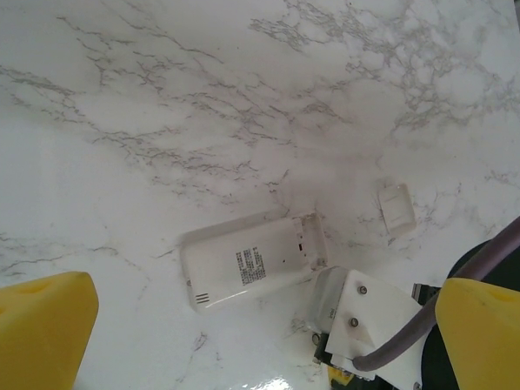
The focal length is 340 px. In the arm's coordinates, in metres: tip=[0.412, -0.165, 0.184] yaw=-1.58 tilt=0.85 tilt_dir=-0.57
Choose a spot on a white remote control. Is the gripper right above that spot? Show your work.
White remote control: pixel (248, 272)
Spot straight below the gripper: (143, 265)
Error right in the image ≈ 0.074 m
Error up in the image ≈ -0.005 m
Image right, in the arm's axes = (cos(yaw), sin(yaw)) = (cos(-1.58), sin(-1.58)) = (-0.009, -1.000)
Image up, in the arm's axes = (-sin(yaw), cos(yaw)) = (1.000, -0.009)
Move = error right · image right + error up · image up = 0.074 · (-0.009, -1.000) + (-0.005) · (1.000, -0.009) = (-0.006, -0.074) m
New position = tip + move = (0.412, -0.165) + (-0.006, -0.074) = (0.406, -0.239) m
Length of the move = √((-0.006)² + (-0.074)²) = 0.074 m
Lined up (within 0.02 m)? 0.074 ≥ 0.02, so no
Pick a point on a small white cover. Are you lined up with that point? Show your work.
Small white cover: pixel (396, 208)
Spot straight below the gripper: (143, 265)
Error right in the image ≈ 0.264 m
Error up in the image ≈ 0.057 m
Image right, in the arm's axes = (cos(yaw), sin(yaw)) = (cos(-1.58), sin(-1.58)) = (-0.009, -1.000)
Image up, in the arm's axes = (-sin(yaw), cos(yaw)) = (1.000, -0.009)
Move = error right · image right + error up · image up = 0.264 · (-0.009, -1.000) + 0.057 · (1.000, -0.009) = (0.055, -0.265) m
New position = tip + move = (0.412, -0.165) + (0.055, -0.265) = (0.467, -0.430) m
Length of the move = √(0.055² + (-0.265)²) = 0.271 m
Lined up (within 0.02 m)? 0.271 ≥ 0.02, so no
